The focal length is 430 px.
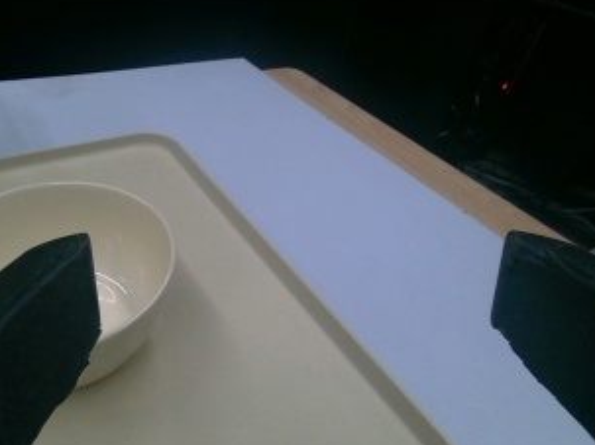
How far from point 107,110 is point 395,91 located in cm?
150.9

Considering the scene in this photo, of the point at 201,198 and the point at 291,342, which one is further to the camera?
the point at 201,198

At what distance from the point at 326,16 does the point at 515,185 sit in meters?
1.17

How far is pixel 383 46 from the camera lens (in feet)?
5.49

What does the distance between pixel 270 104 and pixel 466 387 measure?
385mm

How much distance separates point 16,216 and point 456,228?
0.35 metres

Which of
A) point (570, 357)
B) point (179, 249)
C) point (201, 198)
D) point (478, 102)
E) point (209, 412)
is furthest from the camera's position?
point (478, 102)

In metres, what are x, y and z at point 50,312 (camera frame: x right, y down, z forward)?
(-0.040, 0.015, 0.065)

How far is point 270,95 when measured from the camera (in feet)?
1.82

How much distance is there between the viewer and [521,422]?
0.26m

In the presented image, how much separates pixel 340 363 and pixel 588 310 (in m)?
0.20

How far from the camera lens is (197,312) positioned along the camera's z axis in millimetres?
268

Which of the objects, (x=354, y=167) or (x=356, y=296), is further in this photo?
(x=354, y=167)

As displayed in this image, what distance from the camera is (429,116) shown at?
1806mm

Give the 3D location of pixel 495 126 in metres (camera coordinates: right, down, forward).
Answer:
(0.898, -0.440, 2.042)

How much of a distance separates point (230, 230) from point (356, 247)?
10.3cm

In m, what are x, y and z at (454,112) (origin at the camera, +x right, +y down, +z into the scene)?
(0.647, -0.458, 1.846)

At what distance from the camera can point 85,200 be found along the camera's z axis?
24.8 cm

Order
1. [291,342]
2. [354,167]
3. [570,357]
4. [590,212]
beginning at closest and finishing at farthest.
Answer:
[570,357] → [291,342] → [354,167] → [590,212]

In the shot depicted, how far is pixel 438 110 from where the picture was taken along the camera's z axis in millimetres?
1781

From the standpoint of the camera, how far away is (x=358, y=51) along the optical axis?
64.05 inches

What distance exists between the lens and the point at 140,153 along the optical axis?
393 mm

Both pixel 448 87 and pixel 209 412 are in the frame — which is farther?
pixel 448 87
